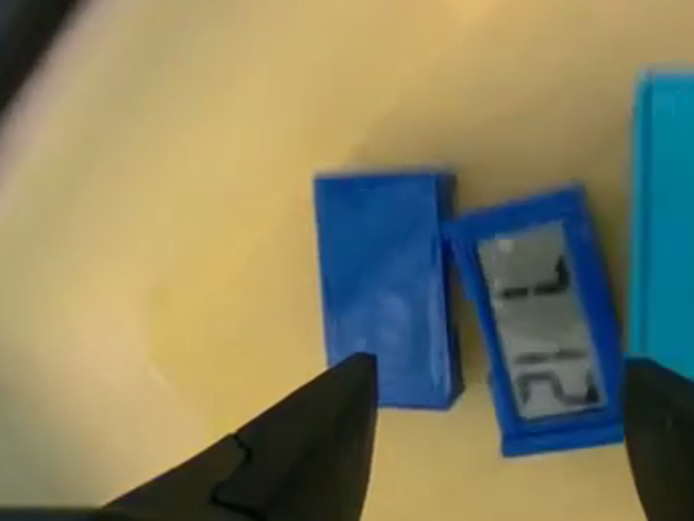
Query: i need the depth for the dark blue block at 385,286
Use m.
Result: It's 0.165 m away.
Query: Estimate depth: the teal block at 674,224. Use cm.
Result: 11.9 cm from the camera.
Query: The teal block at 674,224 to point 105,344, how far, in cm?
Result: approx 17.9 cm
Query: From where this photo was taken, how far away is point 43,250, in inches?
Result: Its depth is about 9.5 in.
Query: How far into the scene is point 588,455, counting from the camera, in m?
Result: Somewhere near 0.166 m.
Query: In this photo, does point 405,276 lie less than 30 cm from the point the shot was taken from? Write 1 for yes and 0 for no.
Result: 1
